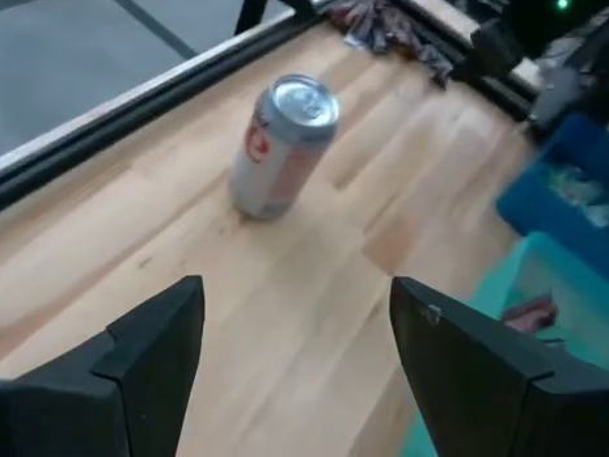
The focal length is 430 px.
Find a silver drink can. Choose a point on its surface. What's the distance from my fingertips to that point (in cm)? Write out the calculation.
Where the fingertips would meet: pixel (302, 299), depth ~ 11.0 cm
Silver drink can: pixel (294, 122), depth ~ 29.9 cm
Forward = object depth - fingertip depth = 29.9 - 11.0 = 18.9 cm
Right of the fingertips ~ 1.2 cm
Down from the fingertips ~ -9.1 cm
Distance = sqrt(forward**2 + right**2 + down**2) = sqrt(18.9**2 + 1.2**2 + (-9.1)**2) = 21.0 cm
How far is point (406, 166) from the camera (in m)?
0.493
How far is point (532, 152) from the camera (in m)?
0.580
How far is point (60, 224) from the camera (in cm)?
34.0
